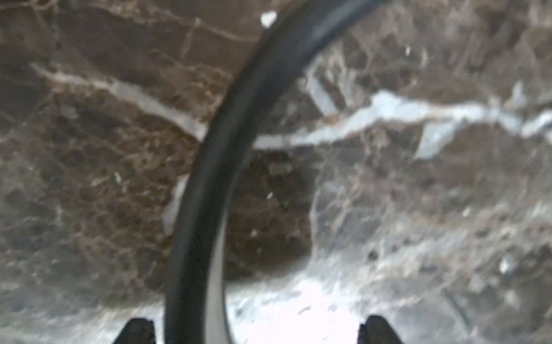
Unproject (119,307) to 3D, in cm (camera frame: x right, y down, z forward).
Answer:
(-4.1, 3.2, 11.4)

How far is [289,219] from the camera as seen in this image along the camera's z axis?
0.386 feet

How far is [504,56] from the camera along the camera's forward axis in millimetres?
118

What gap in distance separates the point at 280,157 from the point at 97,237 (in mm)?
50

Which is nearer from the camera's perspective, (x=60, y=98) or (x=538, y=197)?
(x=60, y=98)

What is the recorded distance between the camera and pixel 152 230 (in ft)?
0.365

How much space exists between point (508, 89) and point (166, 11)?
95 millimetres

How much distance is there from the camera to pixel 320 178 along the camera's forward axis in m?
0.116

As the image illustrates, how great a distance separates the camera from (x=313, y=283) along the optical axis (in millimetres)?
123

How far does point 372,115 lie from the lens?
0.115 meters

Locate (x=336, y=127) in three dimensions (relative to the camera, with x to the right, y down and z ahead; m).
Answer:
(0.016, -0.011, 0.114)

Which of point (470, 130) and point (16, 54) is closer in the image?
point (16, 54)

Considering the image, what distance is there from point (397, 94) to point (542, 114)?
44 millimetres

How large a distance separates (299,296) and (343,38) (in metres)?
0.066

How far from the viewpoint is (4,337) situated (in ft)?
0.363

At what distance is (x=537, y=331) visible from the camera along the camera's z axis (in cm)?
14.2

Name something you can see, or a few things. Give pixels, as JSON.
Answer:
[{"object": "headband", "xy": [198, 223]}]
